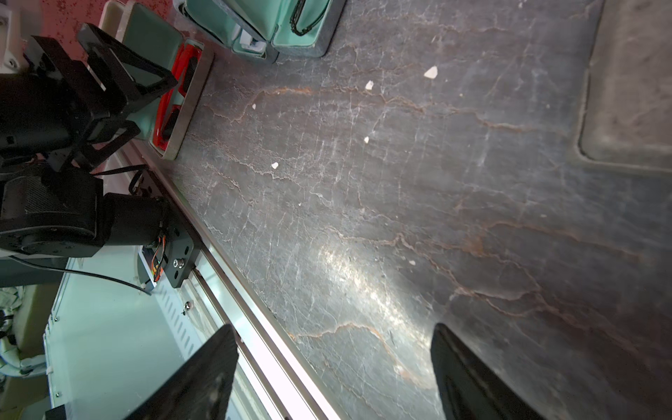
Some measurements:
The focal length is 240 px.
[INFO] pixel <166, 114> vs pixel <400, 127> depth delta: 16.4 centimeters
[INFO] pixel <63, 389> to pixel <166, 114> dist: 56.7 centimeters
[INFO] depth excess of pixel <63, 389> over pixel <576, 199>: 34.6 centimeters
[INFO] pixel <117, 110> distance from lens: 20.2 centimeters
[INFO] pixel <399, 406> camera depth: 15.9 centimeters
